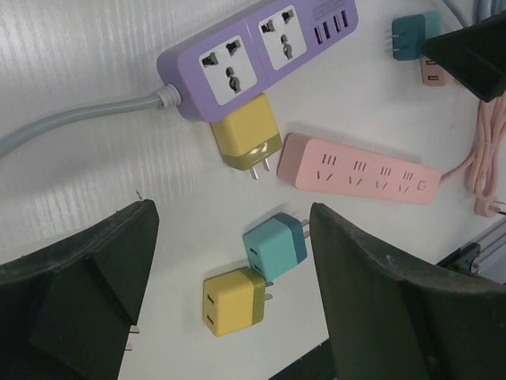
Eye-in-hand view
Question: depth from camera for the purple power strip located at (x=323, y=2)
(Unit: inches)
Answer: 9.9

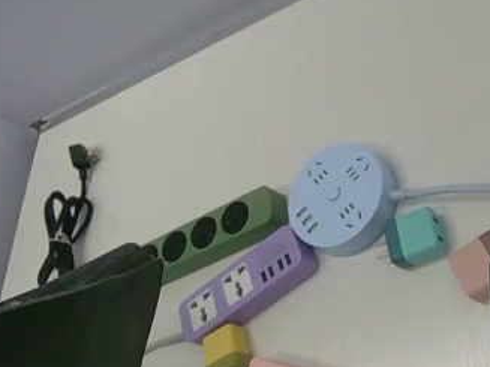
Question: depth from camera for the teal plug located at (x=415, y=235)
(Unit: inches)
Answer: 19.8

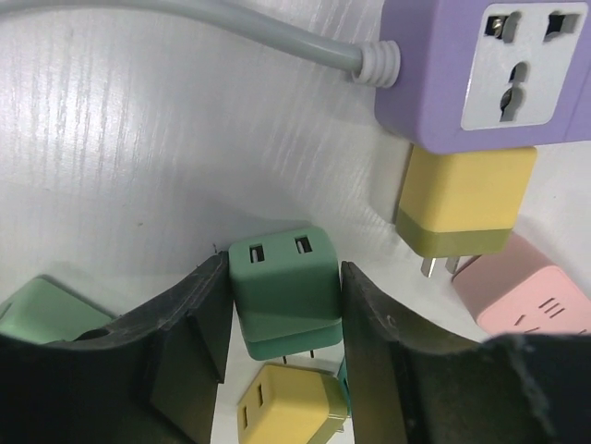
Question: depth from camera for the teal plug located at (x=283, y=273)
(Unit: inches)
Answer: 5.0

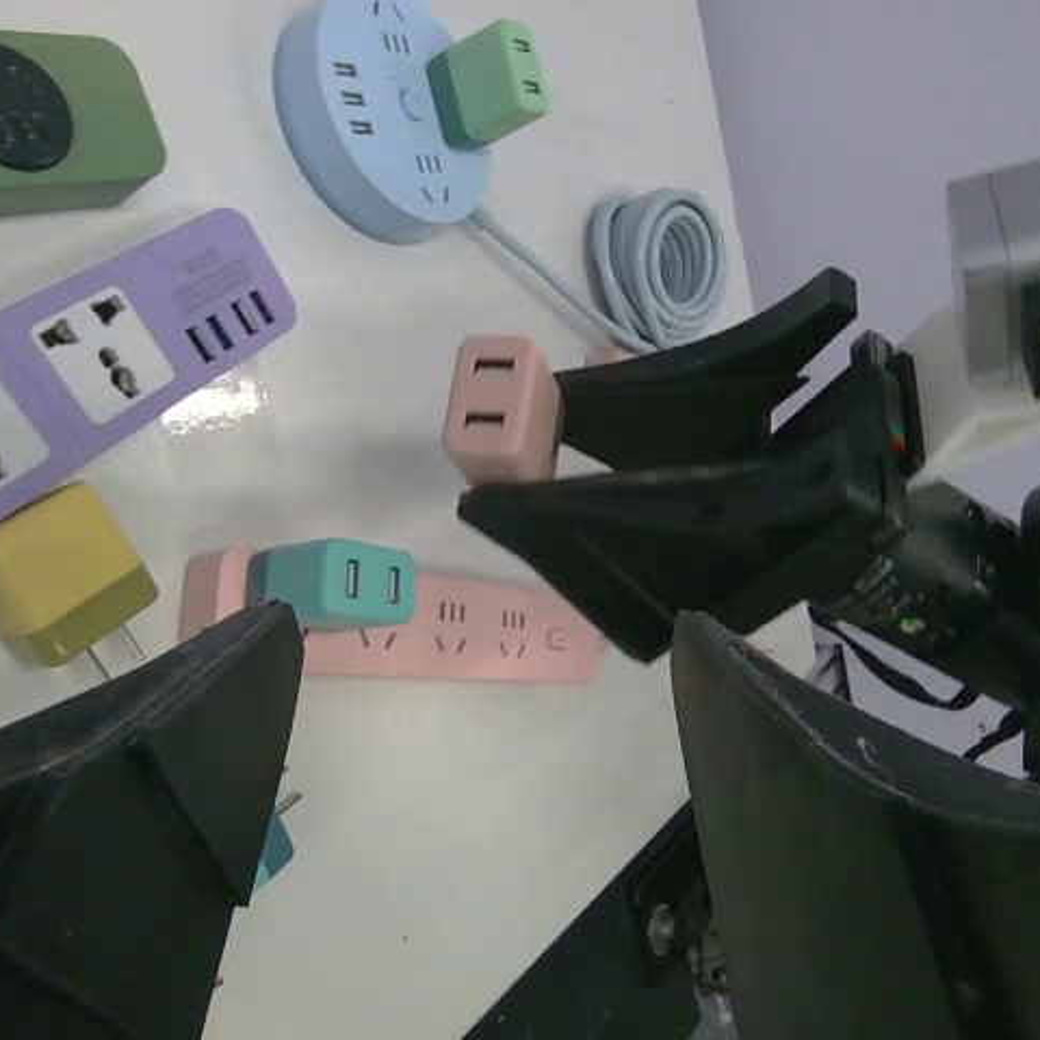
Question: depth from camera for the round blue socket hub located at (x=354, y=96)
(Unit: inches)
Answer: 13.9

